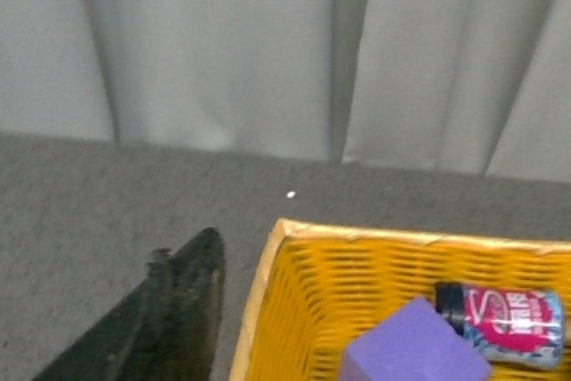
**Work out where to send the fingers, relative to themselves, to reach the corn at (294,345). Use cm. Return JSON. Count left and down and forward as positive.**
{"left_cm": null, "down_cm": null, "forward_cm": null}

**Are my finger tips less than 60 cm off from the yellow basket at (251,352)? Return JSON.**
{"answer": true}

